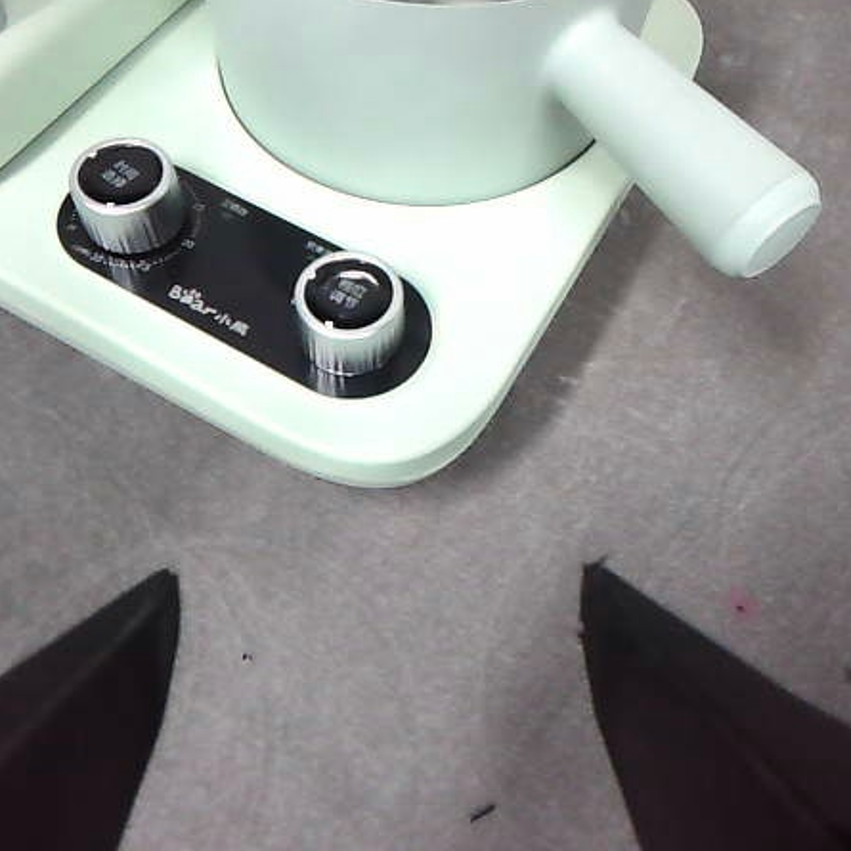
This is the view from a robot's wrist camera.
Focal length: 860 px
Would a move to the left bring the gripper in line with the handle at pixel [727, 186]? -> no
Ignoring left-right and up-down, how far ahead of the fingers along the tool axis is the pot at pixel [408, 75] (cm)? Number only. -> 16.3
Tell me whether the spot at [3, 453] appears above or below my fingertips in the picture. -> above
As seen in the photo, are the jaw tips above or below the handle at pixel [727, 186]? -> below
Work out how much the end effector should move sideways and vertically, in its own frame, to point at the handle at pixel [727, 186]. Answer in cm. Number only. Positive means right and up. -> [8.8, 4.1]
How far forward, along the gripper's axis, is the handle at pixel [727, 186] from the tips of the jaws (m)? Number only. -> 0.119
